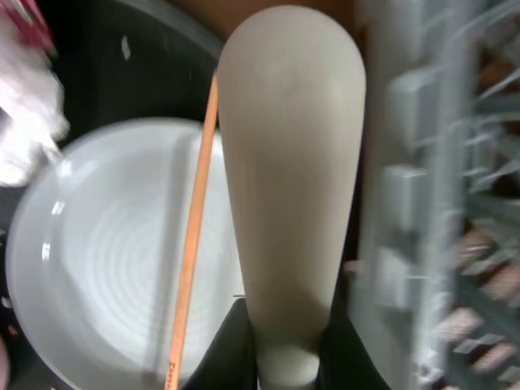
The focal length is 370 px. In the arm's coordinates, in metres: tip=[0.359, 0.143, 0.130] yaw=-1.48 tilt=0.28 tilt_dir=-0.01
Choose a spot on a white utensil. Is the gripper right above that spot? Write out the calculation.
White utensil: at (287, 152)
Going straight down, the gripper lands at: (272, 207)
Error right in the picture ≈ 0.001 m
Error up in the picture ≈ 0.045 m
Picture right, in the arm's axes = (cos(yaw), sin(yaw)) = (cos(-1.48), sin(-1.48)) = (0.091, -0.996)
Picture up, in the arm's axes = (-sin(yaw), cos(yaw)) = (0.996, 0.091)
Move = error right * picture right + error up * picture up = 0.001 * (0.091, -0.996) + 0.045 * (0.996, 0.091) = (0.045, 0.003) m
Goal = tip + move = (0.359, 0.143) + (0.045, 0.003) = (0.404, 0.146) m
Length of the move = sqrt(0.045^2 + 0.003^2) = 0.045 m
Lined up (within 0.02 m)? 0.045 >= 0.02, so no
